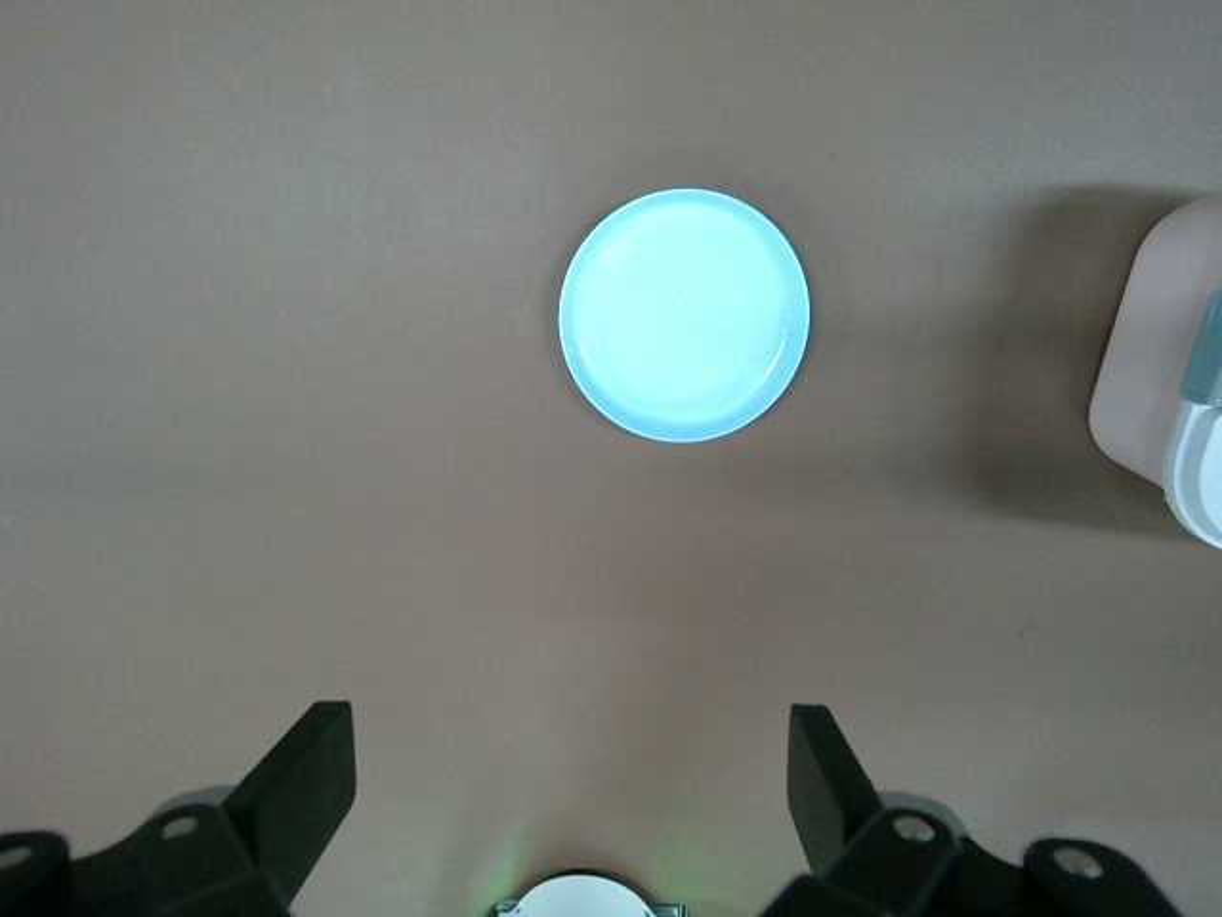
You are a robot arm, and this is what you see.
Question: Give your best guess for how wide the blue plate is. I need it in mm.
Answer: About 184 mm.

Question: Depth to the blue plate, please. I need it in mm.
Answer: About 556 mm.

